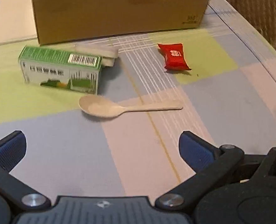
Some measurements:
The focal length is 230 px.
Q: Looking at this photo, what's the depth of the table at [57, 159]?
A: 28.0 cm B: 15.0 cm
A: A
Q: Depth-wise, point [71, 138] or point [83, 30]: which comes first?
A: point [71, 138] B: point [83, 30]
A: A
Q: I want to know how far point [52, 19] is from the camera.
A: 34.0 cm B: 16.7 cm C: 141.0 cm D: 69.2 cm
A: A
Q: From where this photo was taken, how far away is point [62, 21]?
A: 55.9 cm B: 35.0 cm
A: B
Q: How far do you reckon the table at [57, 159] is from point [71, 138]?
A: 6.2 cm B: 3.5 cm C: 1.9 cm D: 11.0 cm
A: B
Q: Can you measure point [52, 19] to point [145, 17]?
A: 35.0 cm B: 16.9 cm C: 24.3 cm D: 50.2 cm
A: B
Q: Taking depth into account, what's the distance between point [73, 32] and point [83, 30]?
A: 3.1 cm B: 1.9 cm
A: B
